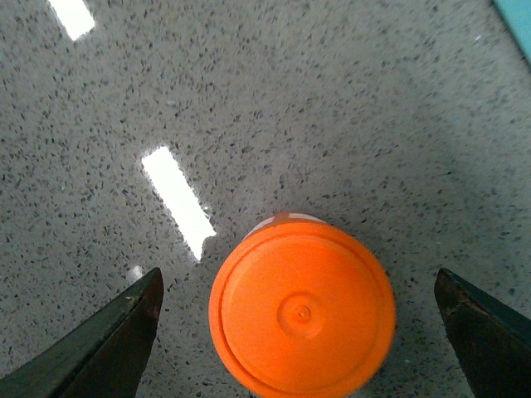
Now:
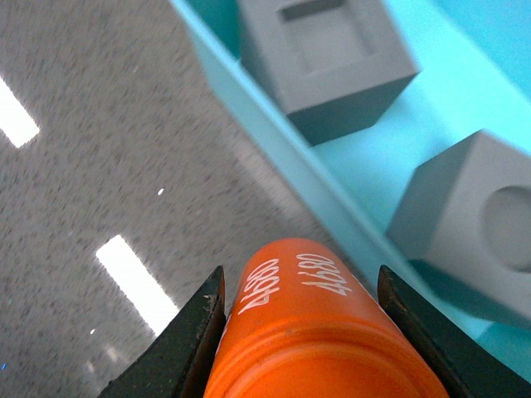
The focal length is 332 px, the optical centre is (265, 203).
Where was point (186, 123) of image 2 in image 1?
out of view
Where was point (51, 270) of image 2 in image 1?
[125, 141]
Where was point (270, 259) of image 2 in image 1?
moved
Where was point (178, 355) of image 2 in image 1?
on the gripper
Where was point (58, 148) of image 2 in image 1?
out of view
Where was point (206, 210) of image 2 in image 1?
[371, 83]
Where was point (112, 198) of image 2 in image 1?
[225, 43]
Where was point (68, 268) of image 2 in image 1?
[150, 141]
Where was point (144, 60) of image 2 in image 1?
out of view
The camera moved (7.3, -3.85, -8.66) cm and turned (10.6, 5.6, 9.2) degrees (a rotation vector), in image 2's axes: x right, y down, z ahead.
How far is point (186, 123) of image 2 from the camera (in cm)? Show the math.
In image 1: out of view, so can't triangulate
Estimated depth ≈ 26.7 cm
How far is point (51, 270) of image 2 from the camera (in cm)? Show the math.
In image 1: (125, 141)
Lens distortion: small
Corrected for the turn = (125, 141) rotated by (-10.6, -5.6, -9.2) degrees = (83, 228)
Parallax in y = 228 - 270 = -42 px
Pixels from centre = 228 - 203 = 25 px
Depth = (focal length × move down - pixels from centre × move ahead) / parallax = (332 × (-3.85) - 25 × (-8.66)) / (-42) = (-1278.2 - (-216.5)) / (-42) = -1061.7 / (-42) = 25.3 cm
